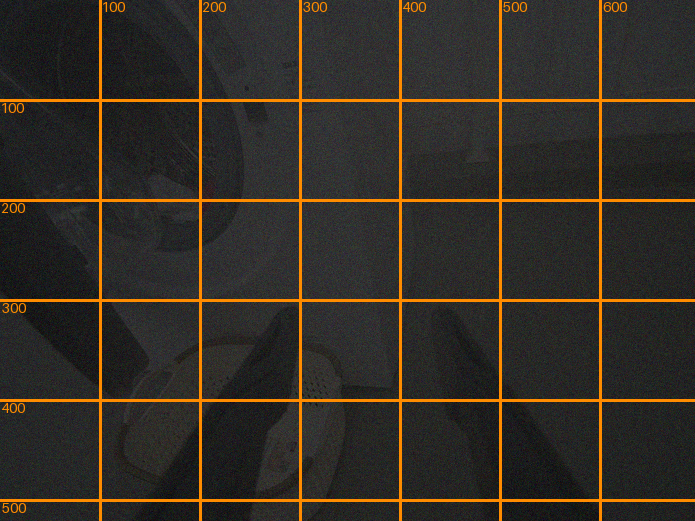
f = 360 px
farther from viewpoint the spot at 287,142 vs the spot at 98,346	The spot at 287,142
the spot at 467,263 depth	89 centimetres
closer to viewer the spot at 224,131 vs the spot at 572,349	The spot at 224,131
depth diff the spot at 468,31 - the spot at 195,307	57 centimetres
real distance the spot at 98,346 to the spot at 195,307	33 centimetres
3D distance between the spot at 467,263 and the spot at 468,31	76 centimetres
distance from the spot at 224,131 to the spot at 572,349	65 centimetres
